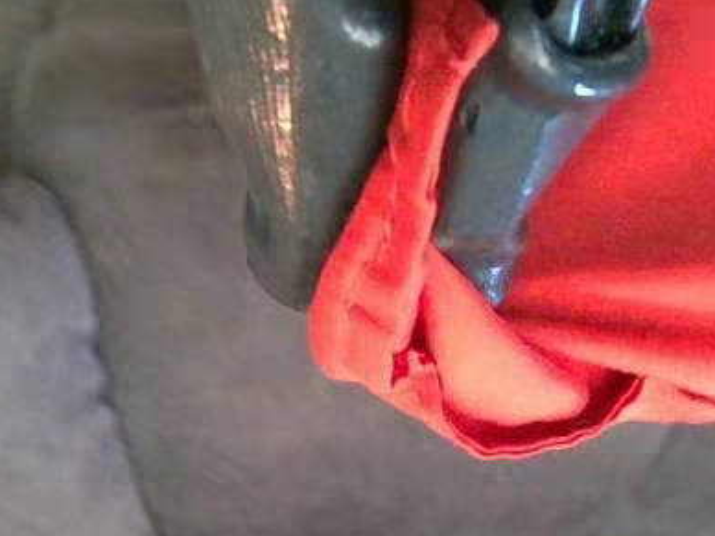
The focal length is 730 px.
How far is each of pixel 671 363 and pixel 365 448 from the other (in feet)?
1.590

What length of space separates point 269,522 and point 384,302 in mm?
590

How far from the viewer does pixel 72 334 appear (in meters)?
0.434

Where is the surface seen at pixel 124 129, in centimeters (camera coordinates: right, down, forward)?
(-13.7, -8.0, 43.9)

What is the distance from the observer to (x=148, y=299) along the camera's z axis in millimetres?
456

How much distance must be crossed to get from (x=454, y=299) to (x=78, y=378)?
425 millimetres

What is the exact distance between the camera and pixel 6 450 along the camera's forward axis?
1.320 ft

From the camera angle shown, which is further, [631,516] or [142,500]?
[631,516]

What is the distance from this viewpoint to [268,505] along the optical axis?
592 mm

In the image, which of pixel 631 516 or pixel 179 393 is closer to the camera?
pixel 179 393

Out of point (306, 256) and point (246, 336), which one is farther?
point (246, 336)

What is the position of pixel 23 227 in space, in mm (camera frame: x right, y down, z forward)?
(-174, -21, 385)

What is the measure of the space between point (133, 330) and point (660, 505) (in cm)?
59.9

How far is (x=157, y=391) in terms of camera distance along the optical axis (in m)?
0.495

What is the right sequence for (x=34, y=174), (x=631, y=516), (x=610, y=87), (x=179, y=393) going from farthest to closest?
(x=631, y=516) → (x=179, y=393) → (x=34, y=174) → (x=610, y=87)

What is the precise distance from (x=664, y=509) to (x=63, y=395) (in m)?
0.640

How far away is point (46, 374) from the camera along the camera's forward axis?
41.6 cm

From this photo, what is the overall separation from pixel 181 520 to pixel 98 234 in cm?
28.1

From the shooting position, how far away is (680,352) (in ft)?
0.295

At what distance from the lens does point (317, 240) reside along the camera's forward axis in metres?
0.069

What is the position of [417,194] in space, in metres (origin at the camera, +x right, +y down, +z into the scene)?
(0.005, -0.006, 0.061)

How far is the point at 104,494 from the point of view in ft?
1.666

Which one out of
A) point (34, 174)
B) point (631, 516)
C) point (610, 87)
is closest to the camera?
point (610, 87)
